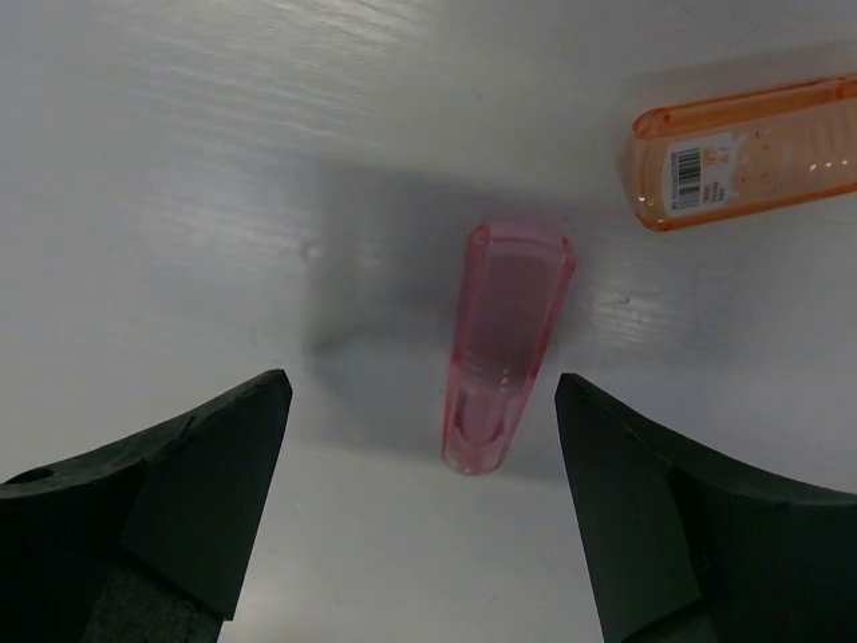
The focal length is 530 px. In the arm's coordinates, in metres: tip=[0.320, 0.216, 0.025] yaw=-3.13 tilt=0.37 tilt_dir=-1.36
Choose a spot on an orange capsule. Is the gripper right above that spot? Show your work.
Orange capsule: at (750, 146)
Spot straight below the gripper: (424, 364)
Gap right in the picture ≈ 0.071 m
Gap up in the picture ≈ 0.067 m
Picture right, in the arm's axes = (cos(yaw), sin(yaw)) = (cos(-3.13), sin(-3.13)) = (-1.000, -0.012)
Picture up, in the arm's axes = (-sin(yaw), cos(yaw)) = (0.012, -1.000)
Move = gap right × picture right + gap up × picture up = 0.071 × (-1.000, -0.012) + 0.067 × (0.012, -1.000) = (-0.070, -0.068) m
Goal = tip + move = (0.320, 0.216) + (-0.070, -0.068) = (0.250, 0.148) m
Length of the move = √((-0.070)² + (-0.068)²) = 0.098 m
Lined up (within 0.02 m)? 0.098 ≥ 0.02, so no
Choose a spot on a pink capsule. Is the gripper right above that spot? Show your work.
Pink capsule: at (504, 342)
Spot straight below the gripper: (424, 364)
Gap right in the picture ≈ 0.023 m
Gap up in the picture ≈ 0.014 m
Picture right, in the arm's axes = (cos(yaw), sin(yaw)) = (cos(-3.13), sin(-3.13)) = (-1.000, -0.012)
Picture up, in the arm's axes = (-sin(yaw), cos(yaw)) = (0.012, -1.000)
Move = gap right × picture right + gap up × picture up = 0.023 × (-1.000, -0.012) + 0.014 × (0.012, -1.000) = (-0.023, -0.014) m
Goal = tip + move = (0.320, 0.216) + (-0.023, -0.014) = (0.297, 0.202) m
Length of the move = √((-0.023)² + (-0.014)²) = 0.027 m
Lined up (within 0.02 m)? 0.027 ≥ 0.02, so no
